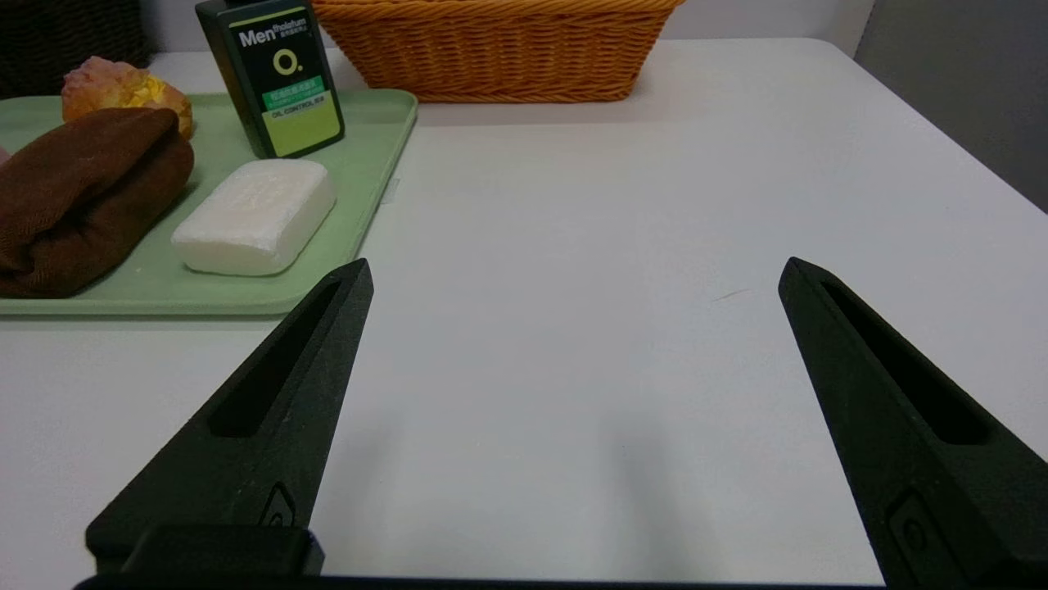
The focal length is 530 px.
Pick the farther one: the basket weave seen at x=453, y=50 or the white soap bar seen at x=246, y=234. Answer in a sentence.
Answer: Of the basket weave seen at x=453, y=50 and the white soap bar seen at x=246, y=234, the one farther from the camera is the basket weave.
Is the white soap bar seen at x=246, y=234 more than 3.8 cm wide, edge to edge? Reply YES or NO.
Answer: YES.
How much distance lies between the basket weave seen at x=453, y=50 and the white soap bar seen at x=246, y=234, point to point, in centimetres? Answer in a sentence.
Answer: distance from the basket weave seen at x=453, y=50 to the white soap bar seen at x=246, y=234 is roughly 23.1 cm
